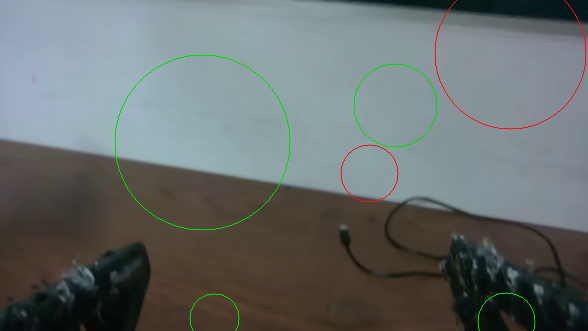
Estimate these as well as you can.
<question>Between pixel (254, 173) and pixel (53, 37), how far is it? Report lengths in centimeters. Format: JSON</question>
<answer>{"value_cm": 50.8}</answer>
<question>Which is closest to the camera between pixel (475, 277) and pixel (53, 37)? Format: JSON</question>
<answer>{"value": "pixel (475, 277)"}</answer>
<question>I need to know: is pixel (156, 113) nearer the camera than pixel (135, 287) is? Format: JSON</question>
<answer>{"value": false}</answer>
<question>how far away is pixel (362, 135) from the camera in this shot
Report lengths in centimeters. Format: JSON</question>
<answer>{"value_cm": 60.4}</answer>
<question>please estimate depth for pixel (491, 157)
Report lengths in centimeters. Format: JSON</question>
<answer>{"value_cm": 58.1}</answer>
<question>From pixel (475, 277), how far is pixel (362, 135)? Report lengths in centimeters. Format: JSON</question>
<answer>{"value_cm": 53.9}</answer>
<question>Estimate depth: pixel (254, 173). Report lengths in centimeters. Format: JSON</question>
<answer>{"value_cm": 67.6}</answer>
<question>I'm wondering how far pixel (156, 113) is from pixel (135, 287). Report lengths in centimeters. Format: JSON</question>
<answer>{"value_cm": 63.7}</answer>
